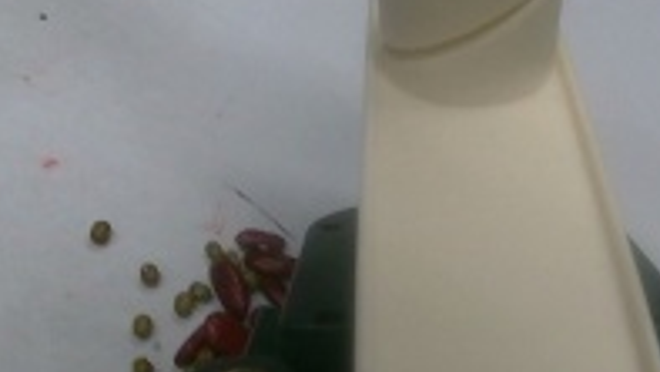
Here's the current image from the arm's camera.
Taking depth into account, what's the distance between the spot at x=236, y=152 and the cream brush handle @ x=497, y=350, in m? Number only.
0.138
Estimate the camera's range to the cream brush handle @ x=497, y=350. In m, please. Number only.
0.073
Compute the depth of the spot at x=236, y=28 in camera coordinates. In m, please. Number only.
0.245
